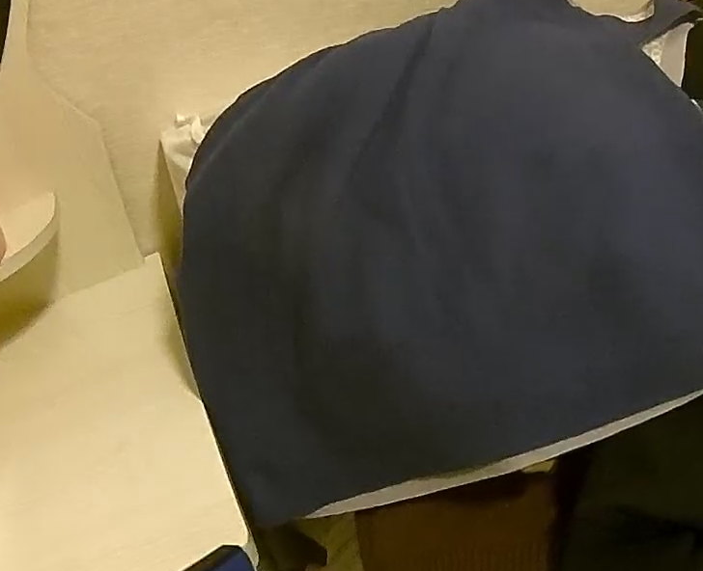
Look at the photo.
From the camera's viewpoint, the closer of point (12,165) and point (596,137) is point (596,137).
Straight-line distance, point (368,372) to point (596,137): 23.3 cm.
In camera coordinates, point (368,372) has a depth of 46.1 cm.
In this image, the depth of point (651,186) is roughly 46.0 cm.
